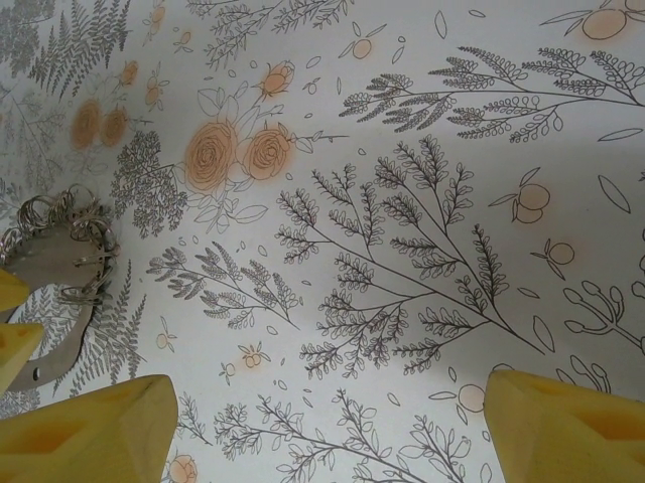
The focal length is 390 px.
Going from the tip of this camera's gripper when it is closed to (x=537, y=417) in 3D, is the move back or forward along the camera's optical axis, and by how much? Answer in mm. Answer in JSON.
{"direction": "back", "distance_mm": 21}

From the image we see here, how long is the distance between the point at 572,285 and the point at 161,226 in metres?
0.203

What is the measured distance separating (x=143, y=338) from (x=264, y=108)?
0.470 feet

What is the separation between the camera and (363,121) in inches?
6.62

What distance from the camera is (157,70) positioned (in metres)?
0.255

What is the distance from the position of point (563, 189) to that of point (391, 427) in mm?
100

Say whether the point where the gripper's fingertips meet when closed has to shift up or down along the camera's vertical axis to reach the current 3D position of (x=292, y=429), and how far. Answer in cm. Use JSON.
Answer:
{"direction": "down", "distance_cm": 4.2}

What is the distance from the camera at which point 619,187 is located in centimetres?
11.8

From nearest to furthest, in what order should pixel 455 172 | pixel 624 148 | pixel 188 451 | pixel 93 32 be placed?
pixel 624 148, pixel 455 172, pixel 188 451, pixel 93 32

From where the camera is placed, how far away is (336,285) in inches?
6.39

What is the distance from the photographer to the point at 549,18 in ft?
0.445

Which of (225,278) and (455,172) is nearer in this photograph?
(455,172)

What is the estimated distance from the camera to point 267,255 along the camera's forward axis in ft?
0.603

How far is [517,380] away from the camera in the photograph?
0.082 m

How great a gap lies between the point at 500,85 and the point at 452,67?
21 millimetres

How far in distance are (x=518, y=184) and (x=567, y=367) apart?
0.196 feet

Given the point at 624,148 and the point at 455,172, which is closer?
the point at 624,148

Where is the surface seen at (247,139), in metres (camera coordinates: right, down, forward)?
(-0.040, -0.052, 0.202)

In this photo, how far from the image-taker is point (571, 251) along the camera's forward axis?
12.2 centimetres

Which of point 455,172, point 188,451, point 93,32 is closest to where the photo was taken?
point 455,172

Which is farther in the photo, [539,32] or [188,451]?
[188,451]

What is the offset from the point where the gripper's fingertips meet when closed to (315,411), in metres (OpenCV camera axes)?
(-0.005, 0.033, 0.065)

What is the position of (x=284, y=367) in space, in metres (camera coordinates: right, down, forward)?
(-0.018, 0.054, 0.169)

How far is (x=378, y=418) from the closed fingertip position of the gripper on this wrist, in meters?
0.062

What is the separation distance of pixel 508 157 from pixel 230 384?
5.99 inches

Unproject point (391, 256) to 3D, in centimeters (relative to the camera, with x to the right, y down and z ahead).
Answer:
(2.5, 0.6, 15.2)

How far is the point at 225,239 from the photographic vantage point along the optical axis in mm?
199
